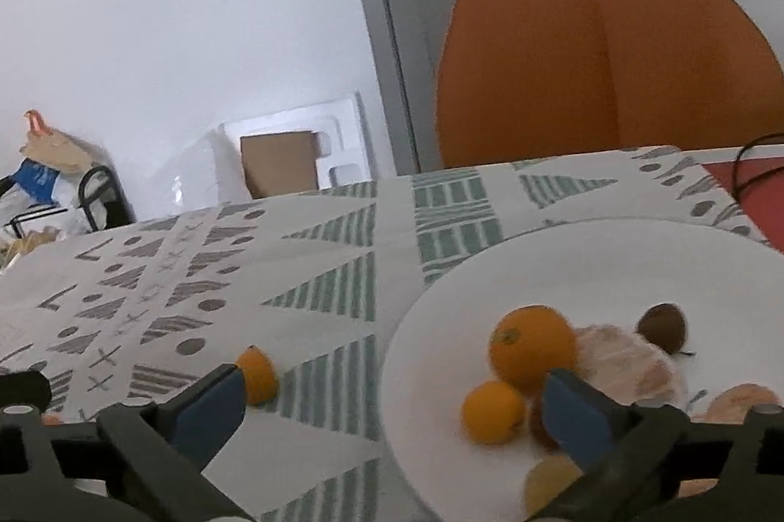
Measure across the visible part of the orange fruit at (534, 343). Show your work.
True size: about 3.7 cm
Endpoints: (493, 371), (567, 323)
Size in the image = sqrt((567 - 493)^2 + (371 - 323)^2) = 88 px
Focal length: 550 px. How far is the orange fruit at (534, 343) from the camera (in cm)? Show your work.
Depth = focal length * true size / size in the image = 550 * 3.7 / 88 = 23.1 cm
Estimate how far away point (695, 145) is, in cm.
63.9
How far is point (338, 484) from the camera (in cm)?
21.2
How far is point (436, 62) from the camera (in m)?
1.583
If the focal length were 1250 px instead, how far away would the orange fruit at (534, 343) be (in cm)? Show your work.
Depth = focal length * true size / size in the image = 1250 * 3.7 / 88 = 52.6 cm
